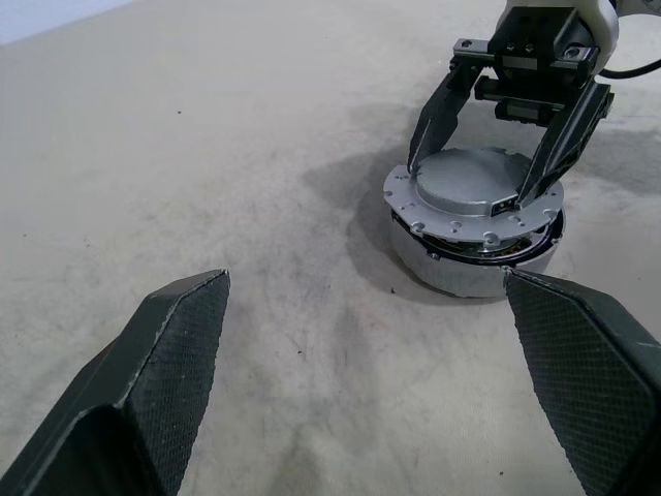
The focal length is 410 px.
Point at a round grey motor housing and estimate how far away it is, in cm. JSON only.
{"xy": [450, 237], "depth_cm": 18.7}
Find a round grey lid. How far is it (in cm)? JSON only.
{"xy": [460, 181], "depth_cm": 20.8}
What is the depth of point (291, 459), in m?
0.160
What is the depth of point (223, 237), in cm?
25.5
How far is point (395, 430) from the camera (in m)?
0.165
